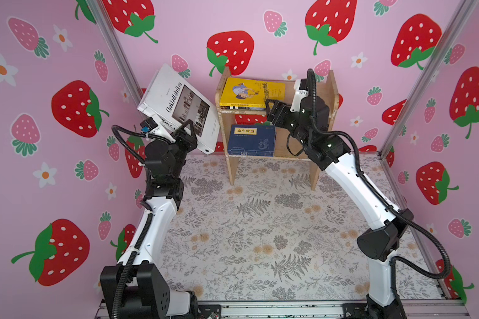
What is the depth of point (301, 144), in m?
0.60
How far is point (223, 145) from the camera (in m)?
0.90
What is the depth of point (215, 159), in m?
1.23
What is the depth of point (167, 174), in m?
0.58
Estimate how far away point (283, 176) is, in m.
1.15
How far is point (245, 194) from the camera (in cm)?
107.8
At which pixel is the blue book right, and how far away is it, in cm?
(244, 140), 93.1 cm
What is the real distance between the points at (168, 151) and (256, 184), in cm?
59.9
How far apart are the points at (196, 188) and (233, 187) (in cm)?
17.5
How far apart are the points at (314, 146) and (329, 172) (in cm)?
7.4
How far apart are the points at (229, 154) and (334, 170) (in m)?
0.51
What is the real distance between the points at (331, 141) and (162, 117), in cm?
47.0
